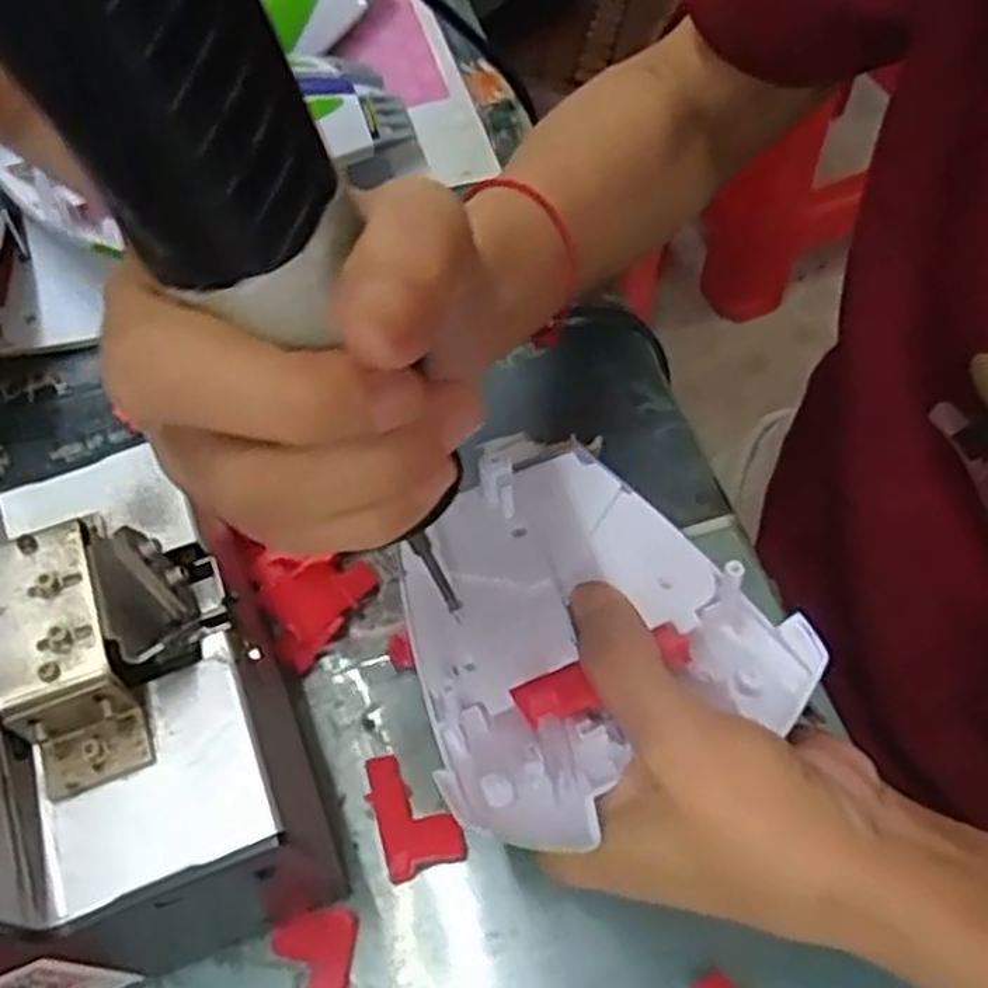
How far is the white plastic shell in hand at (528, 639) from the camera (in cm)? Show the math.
Endpoints: (476, 460), (801, 717)
True size ≈ 11.3 cm
Size in pixels = √((801 - 476)² + (717 - 460)²) = 414 px
Focal length ≈ 950 px
Depth = focal length · true size / size in pixels = 950 · 11.3 / 414 = 25.9 cm
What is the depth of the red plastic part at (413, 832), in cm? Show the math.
Endpoints: (380, 755), (415, 877)
True size ≈ 3.9 cm
Size in pixels = √((415 - 380)² + (877 - 755)²) = 127 px
Depth = focal length · true size / size in pixels = 950 · 3.9 / 127 = 29.2 cm
